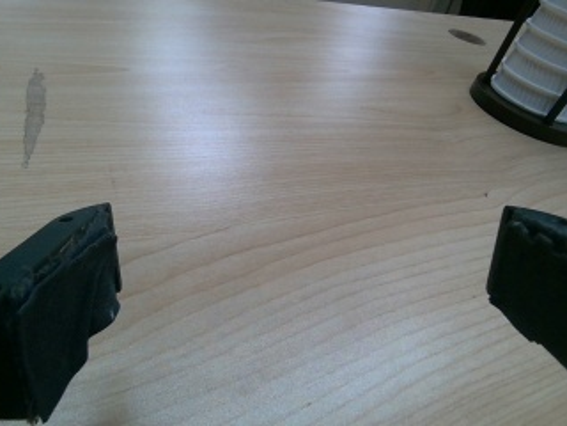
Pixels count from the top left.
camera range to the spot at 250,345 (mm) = 126
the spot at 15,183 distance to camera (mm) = 152
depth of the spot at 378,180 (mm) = 214
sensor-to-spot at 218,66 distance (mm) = 273
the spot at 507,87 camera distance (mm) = 317
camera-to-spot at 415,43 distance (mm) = 423
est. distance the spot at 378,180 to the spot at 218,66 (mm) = 144
